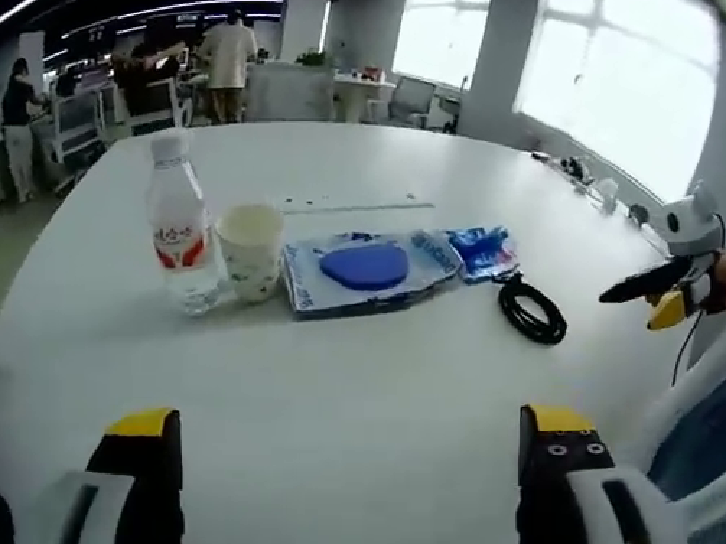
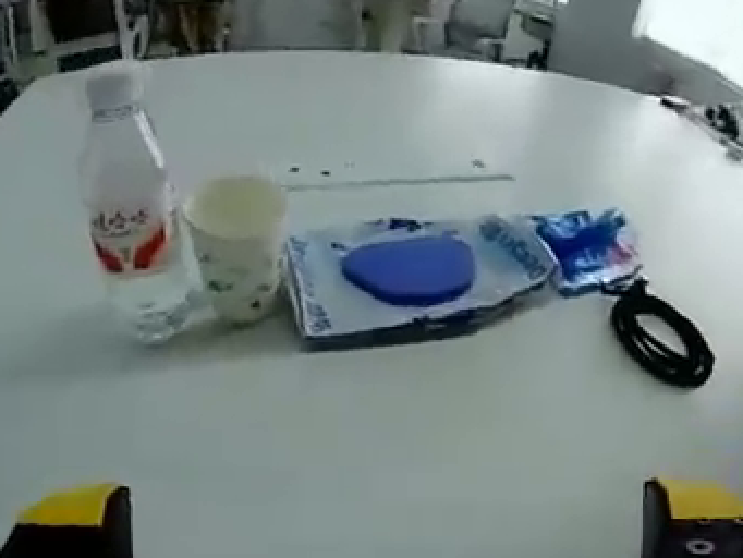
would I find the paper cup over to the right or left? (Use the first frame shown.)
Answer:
left
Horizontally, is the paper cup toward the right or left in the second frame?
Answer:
left
